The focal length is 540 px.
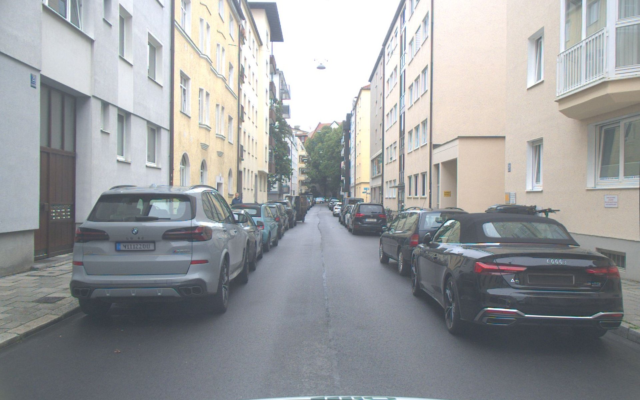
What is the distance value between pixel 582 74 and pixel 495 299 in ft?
23.5

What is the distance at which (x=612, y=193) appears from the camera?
11.0 metres

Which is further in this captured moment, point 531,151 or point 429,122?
point 429,122

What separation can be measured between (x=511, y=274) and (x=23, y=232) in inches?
357

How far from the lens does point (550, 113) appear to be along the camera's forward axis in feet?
45.6

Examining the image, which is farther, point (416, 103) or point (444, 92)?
point (416, 103)

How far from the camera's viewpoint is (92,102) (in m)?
13.4

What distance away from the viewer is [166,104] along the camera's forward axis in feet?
64.7

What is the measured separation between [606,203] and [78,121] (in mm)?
12324

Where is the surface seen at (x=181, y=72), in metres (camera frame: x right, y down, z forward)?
(-5.95, -4.92, 22.36)

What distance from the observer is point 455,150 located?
76.2 feet

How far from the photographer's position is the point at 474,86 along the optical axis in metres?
27.4

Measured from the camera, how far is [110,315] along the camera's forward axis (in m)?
7.36

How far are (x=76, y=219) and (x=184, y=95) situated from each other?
11673 mm

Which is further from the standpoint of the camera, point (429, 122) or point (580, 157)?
point (429, 122)

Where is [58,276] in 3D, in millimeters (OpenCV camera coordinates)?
(-5018, 1427, 10107)

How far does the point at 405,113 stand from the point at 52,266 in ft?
92.5

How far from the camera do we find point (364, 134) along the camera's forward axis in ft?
250

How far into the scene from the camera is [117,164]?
15.0m

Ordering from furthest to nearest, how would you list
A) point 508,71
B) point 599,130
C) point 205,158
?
point 205,158
point 508,71
point 599,130

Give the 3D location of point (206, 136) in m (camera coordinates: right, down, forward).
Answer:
(-5.85, -2.82, 26.54)

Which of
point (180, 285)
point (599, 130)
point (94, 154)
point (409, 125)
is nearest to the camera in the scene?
point (180, 285)

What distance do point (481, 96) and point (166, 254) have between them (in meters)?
23.6
